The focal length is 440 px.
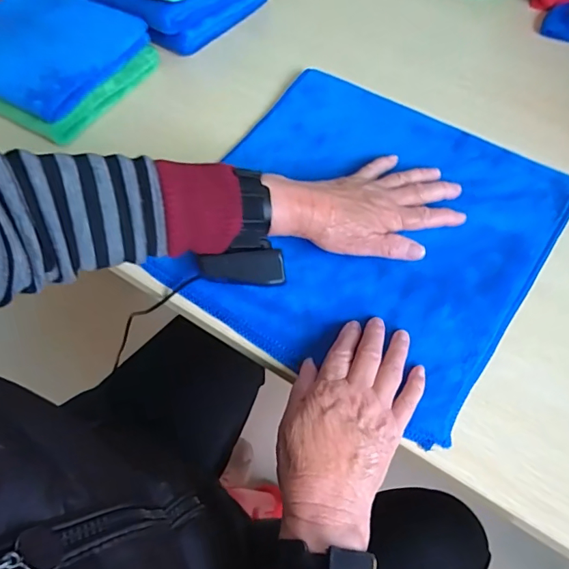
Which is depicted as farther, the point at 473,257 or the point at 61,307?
the point at 61,307

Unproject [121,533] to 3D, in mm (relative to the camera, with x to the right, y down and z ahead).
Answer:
(-68, 105, 181)

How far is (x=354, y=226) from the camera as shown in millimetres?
384

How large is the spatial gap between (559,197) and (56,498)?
470 mm

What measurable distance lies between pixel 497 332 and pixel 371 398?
0.137 meters

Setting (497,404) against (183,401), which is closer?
(497,404)

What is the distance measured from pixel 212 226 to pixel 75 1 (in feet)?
1.312

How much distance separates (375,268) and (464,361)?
0.112 metres

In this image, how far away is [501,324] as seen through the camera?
36.6 centimetres

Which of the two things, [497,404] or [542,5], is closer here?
[497,404]

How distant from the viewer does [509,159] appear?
465mm

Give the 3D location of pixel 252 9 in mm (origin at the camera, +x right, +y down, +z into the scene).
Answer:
(-40, -362, 643)

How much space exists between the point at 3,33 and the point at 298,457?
56.3 cm

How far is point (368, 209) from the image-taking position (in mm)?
397

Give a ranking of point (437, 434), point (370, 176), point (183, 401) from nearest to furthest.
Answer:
point (437, 434) → point (370, 176) → point (183, 401)

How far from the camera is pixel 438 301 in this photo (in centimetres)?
37.7

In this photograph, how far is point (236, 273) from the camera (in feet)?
1.244

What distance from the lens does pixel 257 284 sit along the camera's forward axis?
0.382 meters

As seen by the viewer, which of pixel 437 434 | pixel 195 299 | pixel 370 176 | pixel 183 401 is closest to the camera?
pixel 437 434

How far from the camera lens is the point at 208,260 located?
0.379 m

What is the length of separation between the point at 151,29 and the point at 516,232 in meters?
0.473

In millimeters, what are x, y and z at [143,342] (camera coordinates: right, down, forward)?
(-182, 78, 583)

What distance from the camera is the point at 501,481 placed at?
0.991 ft
